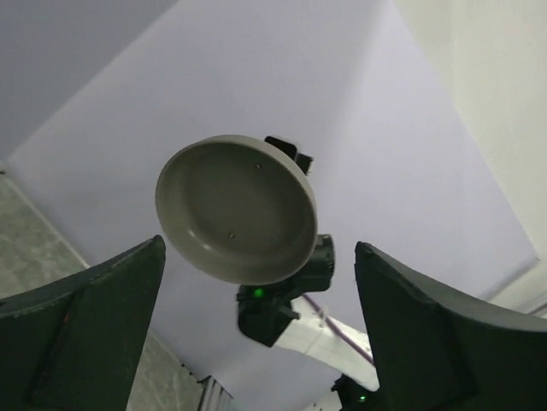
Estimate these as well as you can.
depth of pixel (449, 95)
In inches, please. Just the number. 29.8
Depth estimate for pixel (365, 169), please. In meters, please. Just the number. 0.768
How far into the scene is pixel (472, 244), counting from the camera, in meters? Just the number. 0.821
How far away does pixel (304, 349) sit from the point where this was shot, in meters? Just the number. 0.463
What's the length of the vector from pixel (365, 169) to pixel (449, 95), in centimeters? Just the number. 25.7
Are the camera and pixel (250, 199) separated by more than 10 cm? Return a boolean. true
